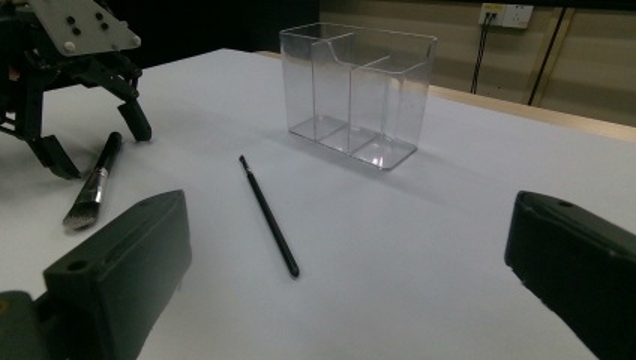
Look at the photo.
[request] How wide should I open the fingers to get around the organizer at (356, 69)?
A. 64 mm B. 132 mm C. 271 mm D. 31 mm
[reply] B
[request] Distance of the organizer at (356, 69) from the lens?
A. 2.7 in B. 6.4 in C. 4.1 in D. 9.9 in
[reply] D
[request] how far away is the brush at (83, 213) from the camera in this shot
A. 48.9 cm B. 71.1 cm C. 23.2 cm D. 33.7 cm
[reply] C
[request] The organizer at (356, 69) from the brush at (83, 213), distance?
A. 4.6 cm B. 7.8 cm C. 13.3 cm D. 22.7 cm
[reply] D
